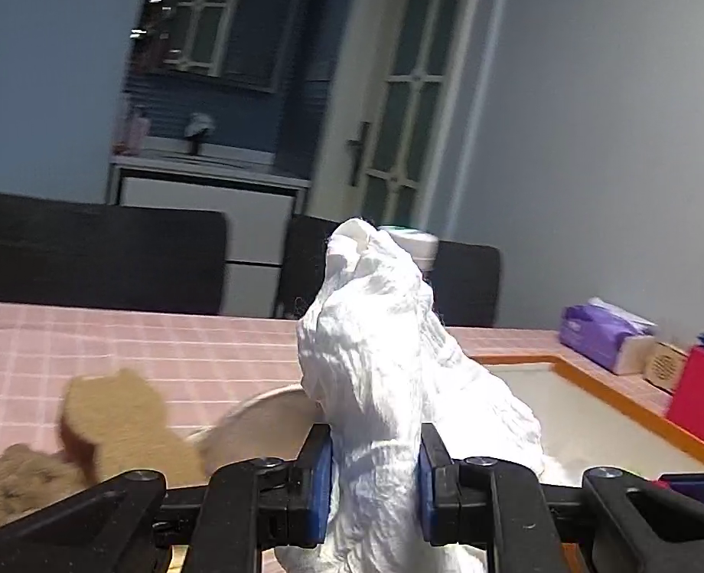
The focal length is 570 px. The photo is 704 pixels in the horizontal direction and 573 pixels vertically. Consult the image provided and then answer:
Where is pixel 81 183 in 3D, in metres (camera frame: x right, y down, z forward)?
(-0.949, -0.363, 1.832)

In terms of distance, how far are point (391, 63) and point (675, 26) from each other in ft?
4.27

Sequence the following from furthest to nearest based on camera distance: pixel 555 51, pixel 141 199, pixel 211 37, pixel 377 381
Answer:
pixel 211 37 → pixel 141 199 → pixel 555 51 → pixel 377 381

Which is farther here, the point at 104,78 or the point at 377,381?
the point at 104,78

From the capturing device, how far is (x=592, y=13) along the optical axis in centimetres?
107.0

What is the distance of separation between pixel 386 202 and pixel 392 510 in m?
1.92

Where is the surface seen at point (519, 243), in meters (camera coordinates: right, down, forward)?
(0.379, -0.098, 1.260)

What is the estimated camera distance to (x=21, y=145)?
1.69 meters

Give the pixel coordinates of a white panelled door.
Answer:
(415,44)

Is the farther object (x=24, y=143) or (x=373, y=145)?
(x=373, y=145)

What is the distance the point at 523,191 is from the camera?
1.26 m

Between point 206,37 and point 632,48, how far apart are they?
77.57 inches

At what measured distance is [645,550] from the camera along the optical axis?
0.216 feet

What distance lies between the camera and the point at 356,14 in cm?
205.3

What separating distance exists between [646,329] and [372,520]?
919mm

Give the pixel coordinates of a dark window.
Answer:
(224, 13)

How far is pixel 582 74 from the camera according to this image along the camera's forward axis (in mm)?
1101

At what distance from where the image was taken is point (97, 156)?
1825 mm

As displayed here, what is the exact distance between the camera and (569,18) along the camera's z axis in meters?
1.13
